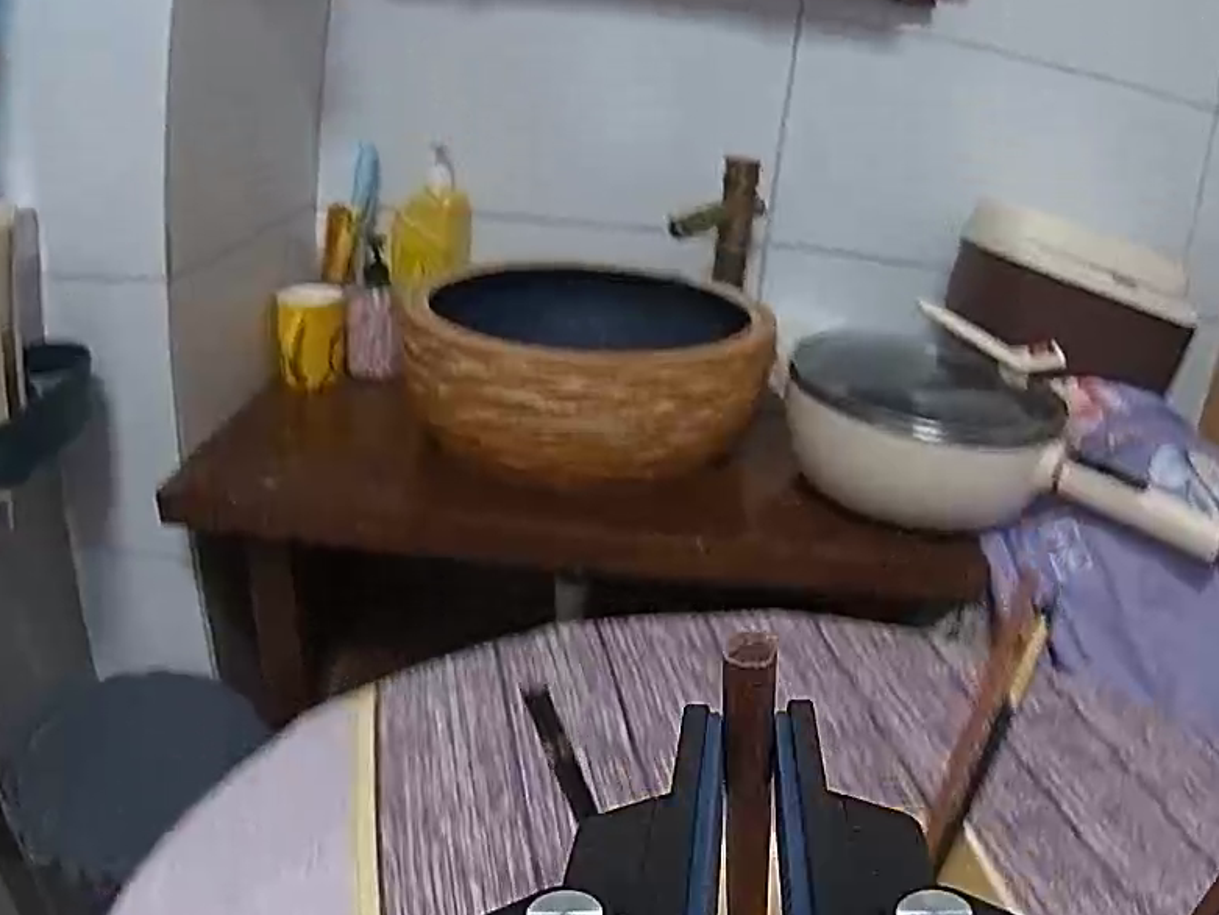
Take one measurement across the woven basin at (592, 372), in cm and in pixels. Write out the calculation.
Actual span ≈ 35.0 cm
Edges: (400, 370), (767, 385)
Span in the image = √((767 - 400)² + (385 - 370)²) = 367 px
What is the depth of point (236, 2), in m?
0.768
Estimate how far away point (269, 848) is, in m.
0.440
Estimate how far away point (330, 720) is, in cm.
54.0
